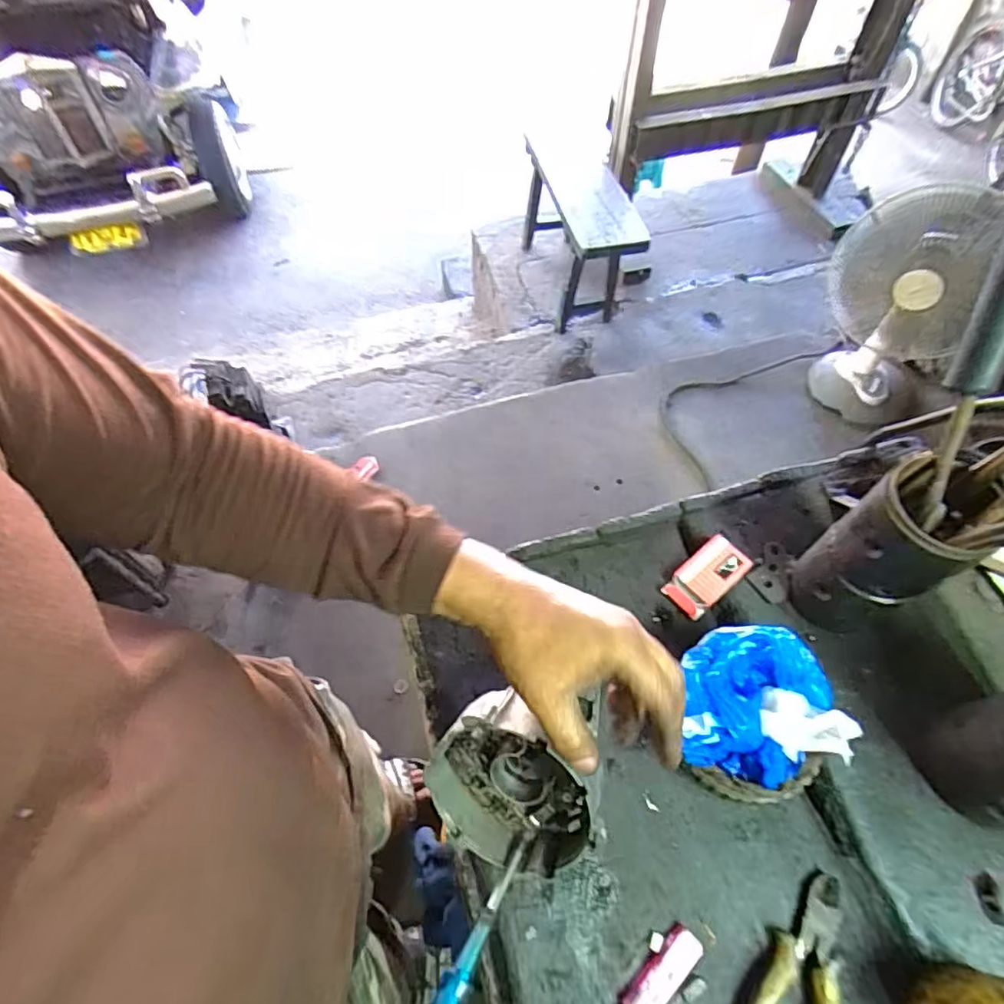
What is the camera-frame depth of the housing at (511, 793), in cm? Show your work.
Opposite edges: (446, 730), (581, 855)
Physical span parallel to the image plane: about 13.5 cm
Apparent span = sqrt((581 - 446)^2 + (855 - 730)^2) = 184 px
Focal length: about 590 px
Depth = focal length * physical span / apparent span = 590 * 13.5 / 184 = 43.3 cm
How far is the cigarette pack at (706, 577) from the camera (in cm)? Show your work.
Opposite edges: (736, 547), (676, 607)
Physical span parallel to the image plane: about 8.1 cm
Apparent span = sqrt((736 - 676)^2 + (607 - 547)^2) = 85 px
Depth = focal length * physical span / apparent span = 590 * 8.1 / 85 = 56.2 cm
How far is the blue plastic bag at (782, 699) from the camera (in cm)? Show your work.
Opposite edges: (682, 730), (862, 730)
Physical span parallel to the image plane: about 13.6 cm
Apparent span = 862 - 682 = 180 px
Depth = focal length * physical span / apparent span = 590 * 13.6 / 180 = 44.6 cm
